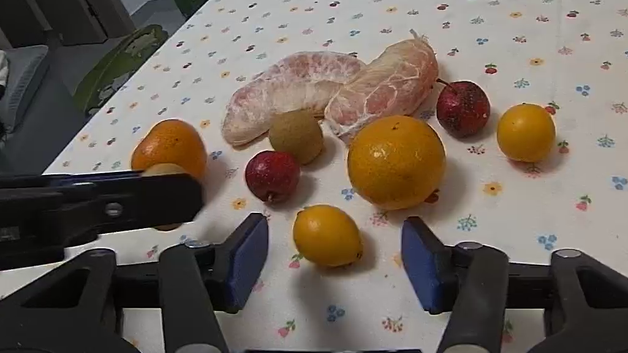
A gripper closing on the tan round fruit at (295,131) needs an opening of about 2.5 centimeters.
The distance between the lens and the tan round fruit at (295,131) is 21.6 centimeters.
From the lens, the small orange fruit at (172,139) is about 21.8 centimeters away.
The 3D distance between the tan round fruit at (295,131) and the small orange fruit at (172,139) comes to 6.2 centimeters.
